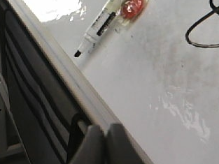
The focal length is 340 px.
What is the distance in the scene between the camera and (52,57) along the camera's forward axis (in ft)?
1.333

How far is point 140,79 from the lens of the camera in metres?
0.309

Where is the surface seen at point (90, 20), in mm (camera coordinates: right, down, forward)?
(-22, -71, 390)

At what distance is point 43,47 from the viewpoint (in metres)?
0.429

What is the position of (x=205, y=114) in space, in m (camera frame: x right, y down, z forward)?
(0.071, 0.024, 0.256)

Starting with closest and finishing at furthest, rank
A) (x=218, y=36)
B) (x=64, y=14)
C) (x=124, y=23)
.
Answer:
(x=218, y=36) → (x=124, y=23) → (x=64, y=14)

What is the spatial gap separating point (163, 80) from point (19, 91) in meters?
0.499

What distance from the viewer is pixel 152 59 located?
309 millimetres

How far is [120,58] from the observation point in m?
0.336

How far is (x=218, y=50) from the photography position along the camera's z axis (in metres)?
0.270

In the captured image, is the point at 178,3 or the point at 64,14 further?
the point at 64,14

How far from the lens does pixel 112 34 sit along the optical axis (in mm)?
358

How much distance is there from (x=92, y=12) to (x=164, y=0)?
3.88 inches

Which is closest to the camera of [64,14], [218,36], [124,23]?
[218,36]

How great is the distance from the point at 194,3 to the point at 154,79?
3.06 inches

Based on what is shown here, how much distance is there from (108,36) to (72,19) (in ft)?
0.252

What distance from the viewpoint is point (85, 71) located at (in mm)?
362

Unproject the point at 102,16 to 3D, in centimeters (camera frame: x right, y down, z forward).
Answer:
(-0.7, -6.8, 34.8)

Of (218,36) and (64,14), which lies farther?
(64,14)

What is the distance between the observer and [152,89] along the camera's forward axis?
29.6 cm

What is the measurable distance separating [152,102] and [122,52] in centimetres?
7.1

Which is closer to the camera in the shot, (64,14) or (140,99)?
(140,99)

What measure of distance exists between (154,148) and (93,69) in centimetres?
11.8
